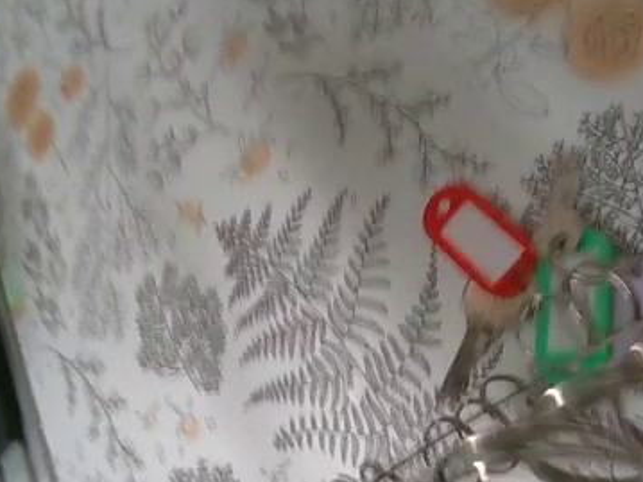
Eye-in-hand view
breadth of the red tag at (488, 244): 2 centimeters
